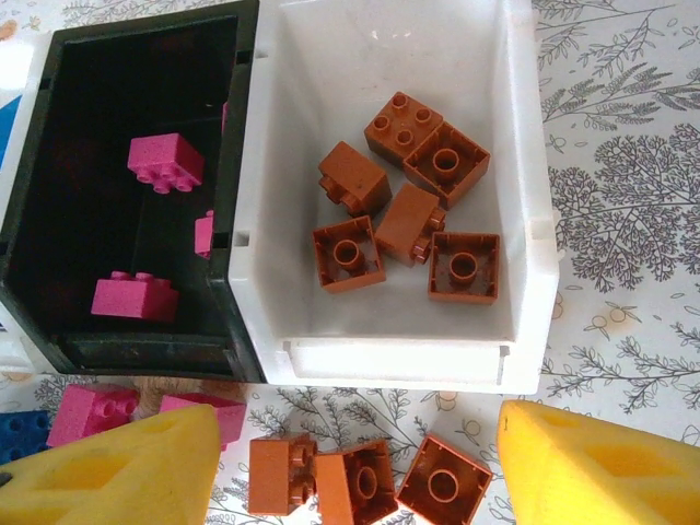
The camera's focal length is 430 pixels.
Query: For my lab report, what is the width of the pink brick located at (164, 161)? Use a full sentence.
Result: The width of the pink brick located at (164, 161) is 44 mm.
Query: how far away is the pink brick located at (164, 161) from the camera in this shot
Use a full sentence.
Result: The image puts the pink brick located at (164, 161) at a depth of 245 mm.
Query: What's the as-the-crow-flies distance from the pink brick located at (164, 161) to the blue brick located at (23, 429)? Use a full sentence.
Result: The straight-line distance between the pink brick located at (164, 161) and the blue brick located at (23, 429) is 173 mm.
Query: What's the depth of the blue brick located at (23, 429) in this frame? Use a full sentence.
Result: The camera sees the blue brick located at (23, 429) at a depth of 241 mm.
